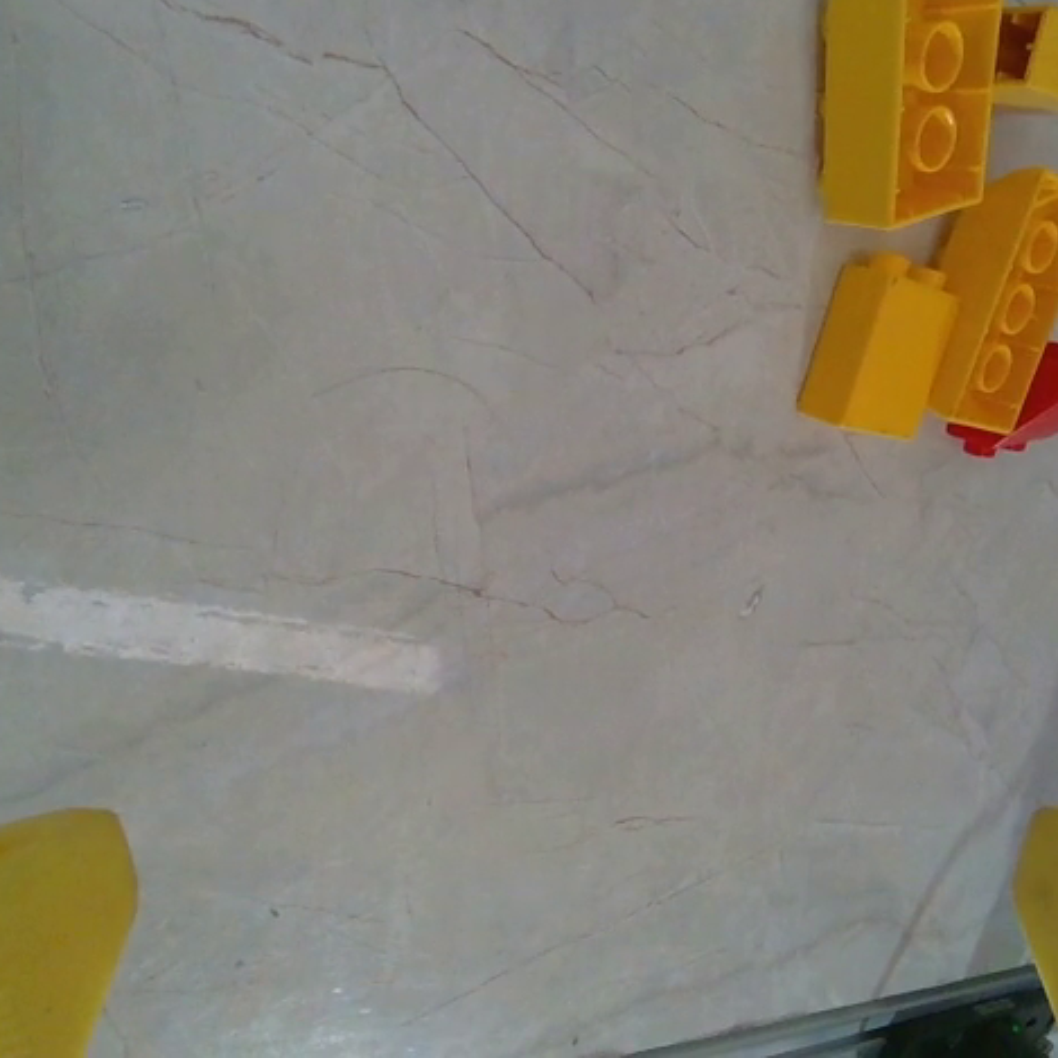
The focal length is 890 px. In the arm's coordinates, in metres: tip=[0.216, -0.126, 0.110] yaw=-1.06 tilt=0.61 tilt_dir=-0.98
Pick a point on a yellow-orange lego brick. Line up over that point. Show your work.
Yellow-orange lego brick: pixel (1014, 251)
Going straight down, the gripper lands at: (279, 544)
Offset right in the image: about 0.177 m
Offset up in the image: about 0.043 m
Image right, in the arm's axes = (cos(yaw), sin(yaw)) = (cos(-1.06), sin(-1.06)) = (0.489, -0.872)
Image up, in the arm's axes = (-sin(yaw), cos(yaw)) = (0.872, 0.489)
Move = offset right * image right + offset up * image up = 0.177 * (0.489, -0.872) + 0.043 * (0.872, 0.489) = (0.124, -0.133) m
Target = tip + move = (0.216, -0.126) + (0.124, -0.133) = (0.340, -0.259) m
Length of the move = sqrt(0.124^2 + (-0.133)^2) = 0.182 m
Already lined up (within 0.02 m)? 0.182 >= 0.02, so no
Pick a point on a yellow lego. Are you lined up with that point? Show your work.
Yellow lego: pixel (907, 37)
Going straight down, the gripper lands at: (279, 544)
Offset right in the image: about 0.132 m
Offset up in the image: about 0.088 m
Image right, in the arm's axes = (cos(yaw), sin(yaw)) = (cos(-1.06), sin(-1.06)) = (0.489, -0.872)
Image up, in the arm's axes = (-sin(yaw), cos(yaw)) = (0.872, 0.489)
Move = offset right * image right + offset up * image up = 0.132 * (0.489, -0.872) + 0.088 * (0.872, 0.489) = (0.141, -0.072) m
Target = tip + move = (0.216, -0.126) + (0.141, -0.072) = (0.357, -0.198) m
Length of the move = sqrt(0.141^2 + (-0.072)^2) = 0.158 m
Lined up (within 0.02 m)? 0.158 >= 0.02, so no
